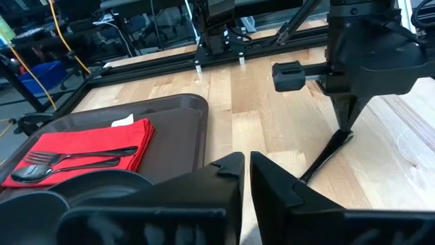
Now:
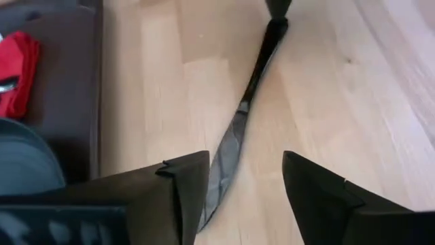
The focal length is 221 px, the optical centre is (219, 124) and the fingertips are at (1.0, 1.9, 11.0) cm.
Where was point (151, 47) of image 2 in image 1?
[241, 140]
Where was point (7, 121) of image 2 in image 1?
[126, 172]
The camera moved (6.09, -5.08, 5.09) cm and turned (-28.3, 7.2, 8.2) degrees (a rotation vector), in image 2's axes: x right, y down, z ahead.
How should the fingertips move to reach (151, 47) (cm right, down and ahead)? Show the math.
Same point in image 1: (241, 140)
Lens distortion: small
Without the rotation = (241, 140) rotated by (28.3, -7.2, -8.2) degrees = (207, 24)
Shift in x = 207 - 151 = 56 px
Pixels from centre = 207 - 219 = -12 px
Depth = (focal length * move right - pixels from centre * move ahead) / shift = (221 * 6.09 - (-12) * 5.09) / 56 = (1345.89 - (-61.08)) / 56 = 1406.97 / 56 = 25.1 cm
Right of the camera = (x - centre x) * depth / focal length = (151 - 219) * 25.1 / 221 = -7.7 cm
Down from the camera = (y - centre y) * depth / focal length = (47 - 124) * 25.1 / 221 = -8.7 cm
Offset = (right, down, depth) - fingertips = (-7.7, -8.7, 25.1) - (1.0, 1.9, 11.0) = (-8.7, -10.6, 14.1) cm
Would the fingertips close on that exact spot? no
